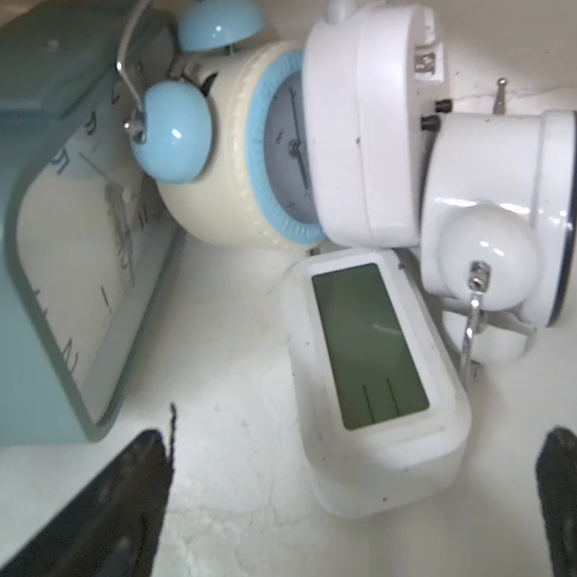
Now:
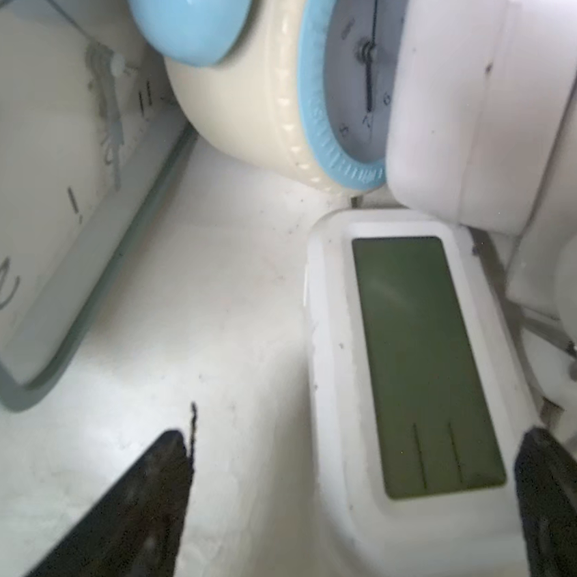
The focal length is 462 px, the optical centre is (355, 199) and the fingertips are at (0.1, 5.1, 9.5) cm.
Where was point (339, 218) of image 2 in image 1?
[299, 265]
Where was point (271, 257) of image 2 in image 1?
[257, 314]
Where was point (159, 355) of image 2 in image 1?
[182, 400]
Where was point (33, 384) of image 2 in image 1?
[100, 423]
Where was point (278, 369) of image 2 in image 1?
[273, 390]
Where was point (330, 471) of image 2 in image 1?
[304, 422]
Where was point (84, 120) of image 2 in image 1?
[105, 240]
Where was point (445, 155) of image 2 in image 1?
[350, 201]
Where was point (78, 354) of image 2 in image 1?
[124, 405]
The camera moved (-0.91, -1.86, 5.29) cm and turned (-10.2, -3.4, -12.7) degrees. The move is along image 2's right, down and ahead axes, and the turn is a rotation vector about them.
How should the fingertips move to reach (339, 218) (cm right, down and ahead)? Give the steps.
Same point in image 1: (299, 265)
Lens distortion: small, but non-square pixels can throw off triangulation
Depth by eye ≈ 12.9 cm
Right of the camera = (x - centre x) × depth / focal length = (339 - 355) × 12.9 / 462 = -0.4 cm
Down from the camera = (y - centre y) × depth / focal length = (218 - 199) × 12.9 / 462 = 0.5 cm
Offset = (right, down, depth) - fingertips = (-0.4, 0.5, 12.9) - (0.1, 5.1, 9.5) = (-0.5, -4.6, 3.4) cm
If I closed now, would that point be between the fingertips? no
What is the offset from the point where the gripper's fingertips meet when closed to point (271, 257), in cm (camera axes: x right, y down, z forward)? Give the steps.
Same point in image 1: (257, 314)
Lens distortion: small, but non-square pixels can throw off triangulation
Depth by eye ≈ 15.2 cm
Right of the camera = (x - centre x) × depth / focal length = (271 - 355) × 15.2 / 462 = -2.8 cm
Down from the camera = (y - centre y) × depth / focal length = (257 - 199) × 15.2 / 462 = 1.9 cm
Offset = (right, down, depth) - fingertips = (-2.8, 1.9, 15.2) - (0.1, 5.1, 9.5) = (-2.9, -3.2, 5.7) cm
If I closed now, would that point be between the fingertips? no
